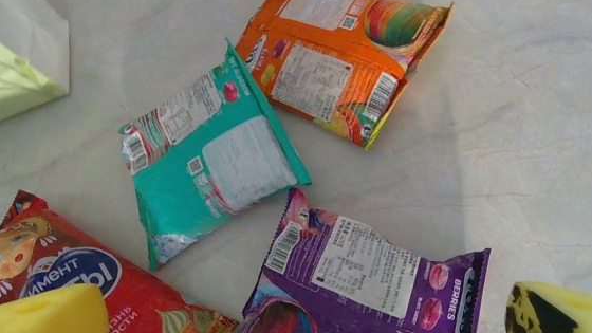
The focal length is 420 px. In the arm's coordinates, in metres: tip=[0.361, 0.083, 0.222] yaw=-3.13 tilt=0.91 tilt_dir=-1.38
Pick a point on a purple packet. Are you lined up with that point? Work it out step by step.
Purple packet: pixel (377, 307)
Spot straight below the gripper: (372, 324)
Offset right in the picture ~ 0.004 m
Offset up in the picture ~ 0.009 m
Picture right, in the arm's axes = (cos(yaw), sin(yaw)) = (cos(-3.13), sin(-3.13)) = (-1.000, -0.012)
Picture up, in the arm's axes = (-sin(yaw), cos(yaw)) = (0.012, -1.000)
Move = offset right * picture right + offset up * picture up = 0.004 * (-1.000, -0.012) + 0.009 * (0.012, -1.000) = (-0.004, -0.009) m
New position = tip + move = (0.361, 0.083) + (-0.004, -0.009) = (0.357, 0.074) m
Distance to move = sqrt((-0.004)**2 + (-0.009)**2) = 0.010 m
Lined up (within 0.02 m)? 0.010 < 0.02, so yes
